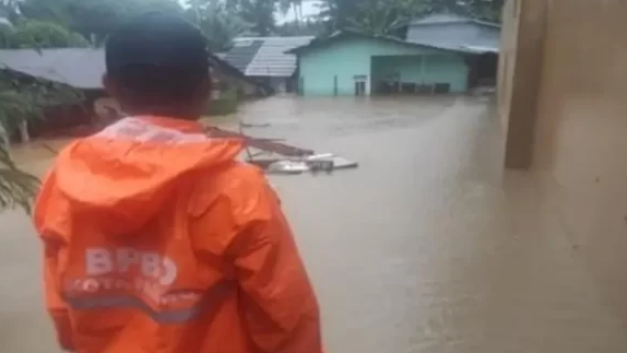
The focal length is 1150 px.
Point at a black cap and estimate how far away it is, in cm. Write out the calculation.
Location: (156, 44)
Edges: (105, 45), (206, 43)
Apparent size = √((206 − 105)² + (45 − 43)²) = 101 px
Actual size ≈ 22.7 cm
Depth = focal length × actual size / apparent size = 1150 × 22.7 / 101 = 258.5 cm
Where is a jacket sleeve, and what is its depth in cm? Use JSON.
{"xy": [277, 296], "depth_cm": 251.2}
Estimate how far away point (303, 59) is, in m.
3.59
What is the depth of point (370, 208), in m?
3.65
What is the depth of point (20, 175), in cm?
362.1
